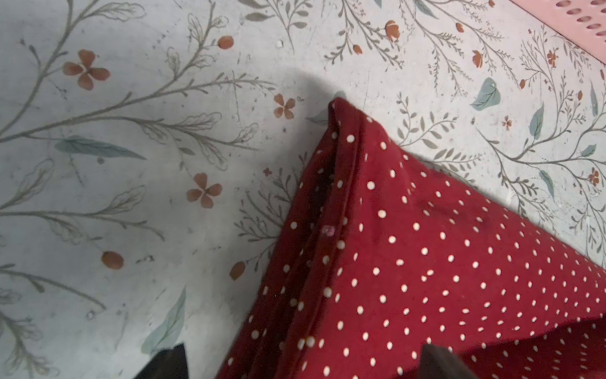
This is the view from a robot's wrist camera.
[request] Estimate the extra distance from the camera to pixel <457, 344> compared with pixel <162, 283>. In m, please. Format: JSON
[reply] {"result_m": 0.063}
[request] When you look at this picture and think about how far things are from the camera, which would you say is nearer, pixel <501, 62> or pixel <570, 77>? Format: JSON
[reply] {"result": "pixel <501, 62>"}
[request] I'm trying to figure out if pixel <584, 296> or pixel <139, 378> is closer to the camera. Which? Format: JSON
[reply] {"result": "pixel <139, 378>"}
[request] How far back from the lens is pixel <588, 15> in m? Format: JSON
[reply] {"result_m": 0.255}
